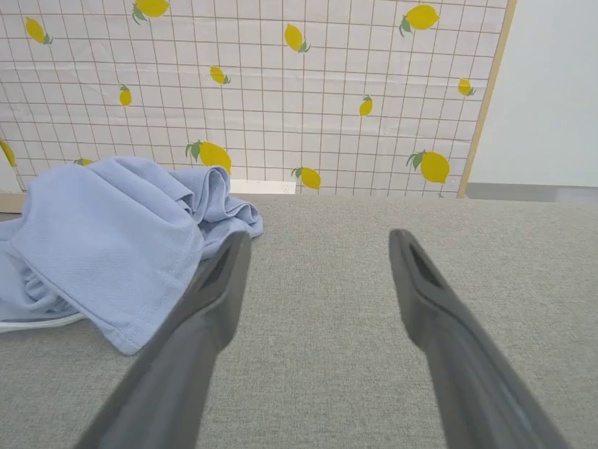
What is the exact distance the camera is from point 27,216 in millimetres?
223

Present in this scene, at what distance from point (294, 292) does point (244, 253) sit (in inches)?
7.57

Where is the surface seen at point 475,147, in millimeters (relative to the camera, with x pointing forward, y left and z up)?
(902, -463, 203)

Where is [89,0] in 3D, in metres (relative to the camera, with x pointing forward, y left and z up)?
(0.747, 0.458, 0.491)

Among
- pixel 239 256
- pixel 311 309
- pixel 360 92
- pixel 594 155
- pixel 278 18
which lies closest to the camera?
pixel 239 256

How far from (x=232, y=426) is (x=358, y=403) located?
0.074m

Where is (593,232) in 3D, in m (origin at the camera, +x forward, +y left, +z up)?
(0.379, -0.332, -0.009)

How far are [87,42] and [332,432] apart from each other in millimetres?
951

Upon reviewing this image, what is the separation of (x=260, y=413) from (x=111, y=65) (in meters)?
0.892

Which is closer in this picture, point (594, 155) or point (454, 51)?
point (454, 51)

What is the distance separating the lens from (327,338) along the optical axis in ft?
0.815

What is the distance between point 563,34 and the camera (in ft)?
3.006

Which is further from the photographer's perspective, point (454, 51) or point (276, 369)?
point (454, 51)

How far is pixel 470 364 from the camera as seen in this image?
0.063 m

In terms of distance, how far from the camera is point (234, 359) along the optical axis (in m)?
0.233

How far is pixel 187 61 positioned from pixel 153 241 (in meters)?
0.704

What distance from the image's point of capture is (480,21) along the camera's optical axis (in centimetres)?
75.2

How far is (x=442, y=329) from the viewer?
0.072 metres

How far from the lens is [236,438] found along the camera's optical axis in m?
0.193

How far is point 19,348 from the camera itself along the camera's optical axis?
9.53 inches

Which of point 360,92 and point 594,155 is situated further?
point 594,155

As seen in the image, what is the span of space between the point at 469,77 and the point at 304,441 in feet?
2.886

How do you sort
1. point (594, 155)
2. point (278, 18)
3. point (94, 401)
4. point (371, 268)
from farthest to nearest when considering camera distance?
point (594, 155)
point (278, 18)
point (371, 268)
point (94, 401)
